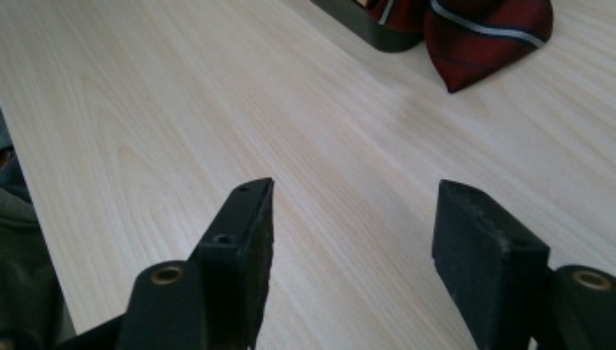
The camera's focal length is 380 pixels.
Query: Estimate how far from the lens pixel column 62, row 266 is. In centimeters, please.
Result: 23.0 cm
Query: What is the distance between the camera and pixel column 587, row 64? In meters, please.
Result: 0.185 m
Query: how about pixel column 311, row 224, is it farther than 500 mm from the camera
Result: No
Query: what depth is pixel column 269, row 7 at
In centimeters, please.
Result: 26.4 cm
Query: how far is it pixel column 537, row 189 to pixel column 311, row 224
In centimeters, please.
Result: 10.7 cm
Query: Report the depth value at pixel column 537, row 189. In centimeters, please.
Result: 16.9 cm
